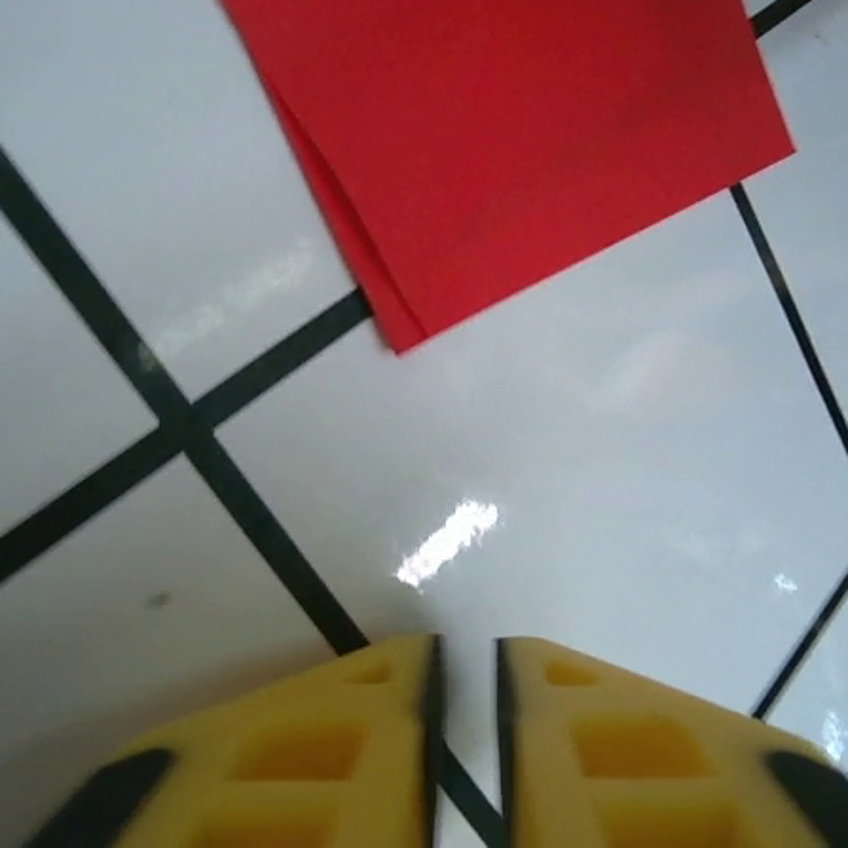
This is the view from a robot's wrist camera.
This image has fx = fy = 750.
would 2cm of forward travel leave the gripper short of the red paper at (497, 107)
(Y/N) Y
For the red paper, what's the left/right correction for the gripper? Tell me briefly. Just about 0.4cm to the right.
